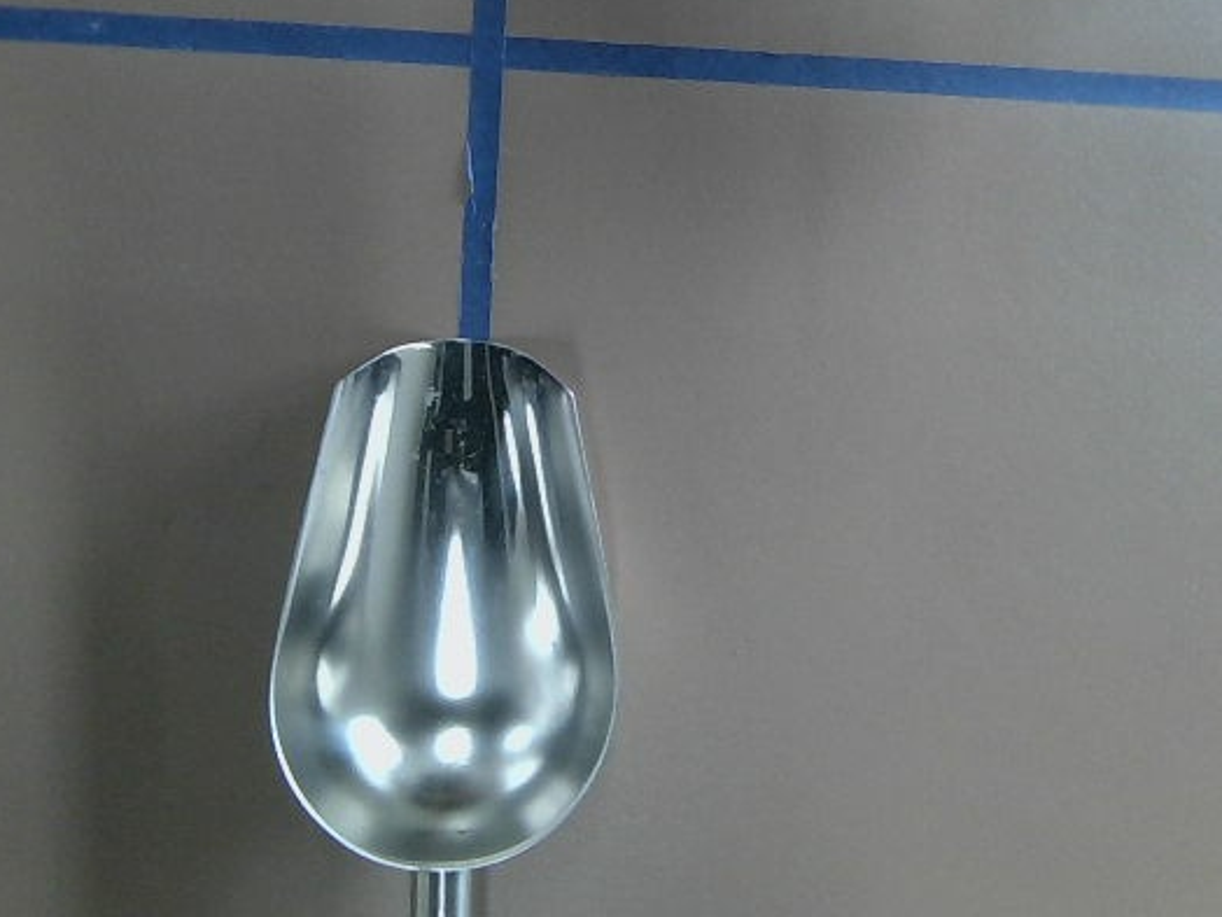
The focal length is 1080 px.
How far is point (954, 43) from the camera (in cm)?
33.8
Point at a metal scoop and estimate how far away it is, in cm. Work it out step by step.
Pixel: (444, 682)
Endpoints: (281, 628), (609, 628)
Apparent size = 609 - 281 = 328 px
Real size ≈ 9.5 cm
Depth = focal length × real size / apparent size = 1080 × 9.5 / 328 = 31.3 cm
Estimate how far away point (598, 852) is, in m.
0.348
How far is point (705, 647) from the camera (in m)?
0.346
